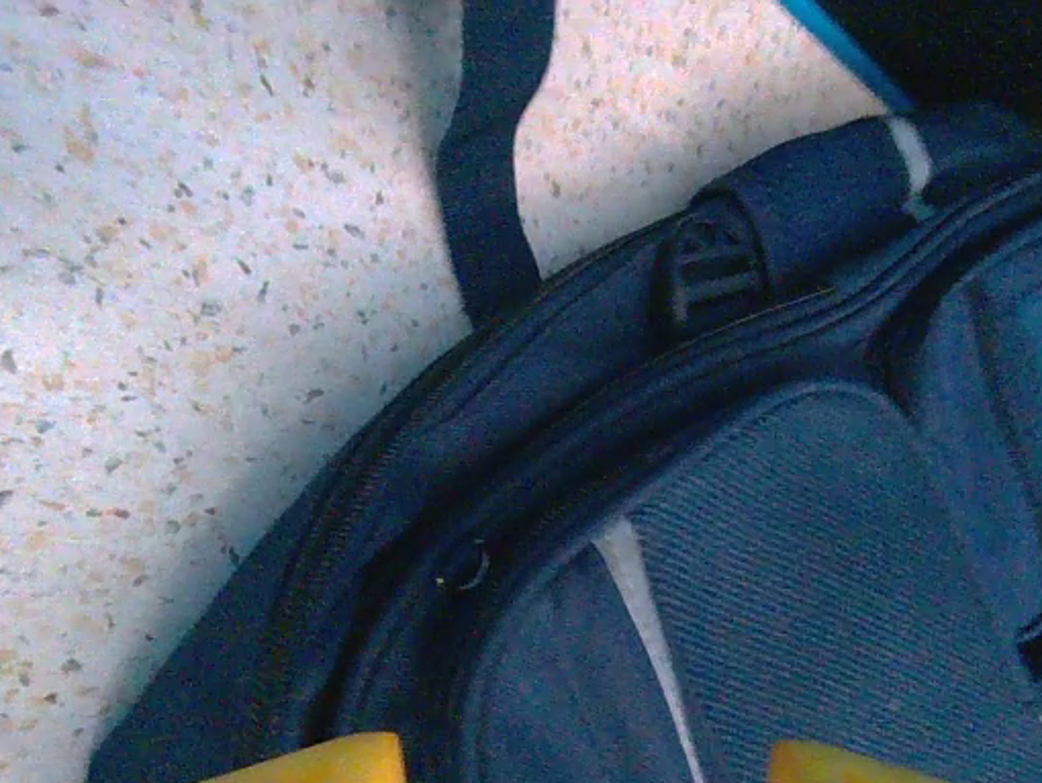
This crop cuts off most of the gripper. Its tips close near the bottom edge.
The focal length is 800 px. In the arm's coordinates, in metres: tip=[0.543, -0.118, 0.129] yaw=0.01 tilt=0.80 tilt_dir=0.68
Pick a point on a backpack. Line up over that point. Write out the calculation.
Backpack: at (848, 458)
Going straight down, the gripper lands at: (377, 683)
Error right in the image ≈ 0.104 m
Error up in the image ≈ 0.040 m
Image right, in the arm's axes = (cos(yaw), sin(yaw)) = (cos(0.01), sin(0.01)) = (1.000, 0.010)
Image up, in the arm's axes = (-sin(yaw), cos(yaw)) = (-0.010, 1.000)
Move = error right · image right + error up · image up = 0.104 · (1.000, 0.010) + 0.040 · (-0.010, 1.000) = (0.104, 0.041) m
New position = tip + move = (0.543, -0.118) + (0.104, 0.041) = (0.647, -0.077) m
Length of the move = √(0.104² + 0.041²) = 0.112 m
Lined up before the move (within 0.02 m)? 0.112 ≥ 0.02, so no
